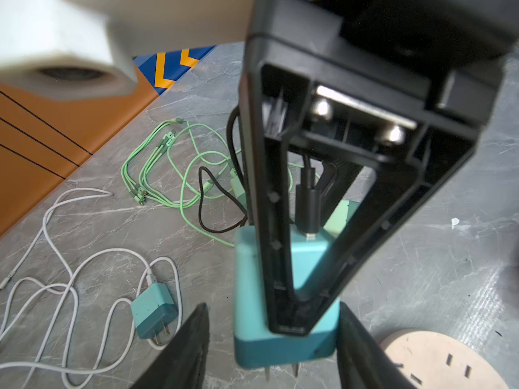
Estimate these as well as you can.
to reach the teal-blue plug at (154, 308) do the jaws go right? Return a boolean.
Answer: false
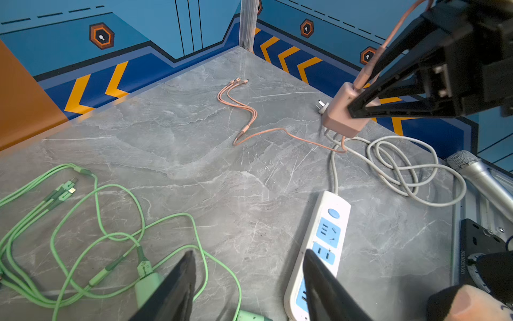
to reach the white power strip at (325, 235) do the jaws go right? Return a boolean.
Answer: true
